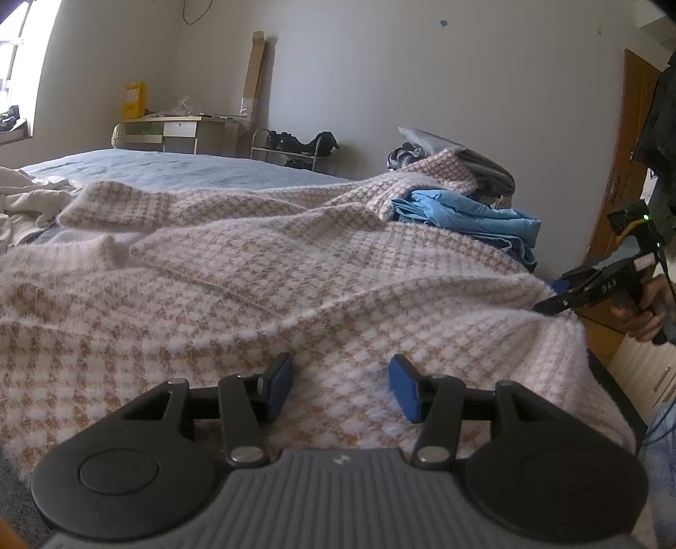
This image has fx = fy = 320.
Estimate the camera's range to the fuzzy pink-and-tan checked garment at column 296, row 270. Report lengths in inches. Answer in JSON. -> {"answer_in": 8.2}
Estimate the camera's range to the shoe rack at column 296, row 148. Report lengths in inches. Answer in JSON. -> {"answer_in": 73.1}
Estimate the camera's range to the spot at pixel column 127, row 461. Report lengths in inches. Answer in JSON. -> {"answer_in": 2.0}
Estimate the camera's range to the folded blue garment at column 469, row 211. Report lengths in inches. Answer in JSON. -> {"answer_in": 14.9}
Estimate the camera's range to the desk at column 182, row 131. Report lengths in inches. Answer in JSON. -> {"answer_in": 63.8}
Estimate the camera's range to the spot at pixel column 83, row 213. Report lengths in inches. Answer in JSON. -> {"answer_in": 8.5}
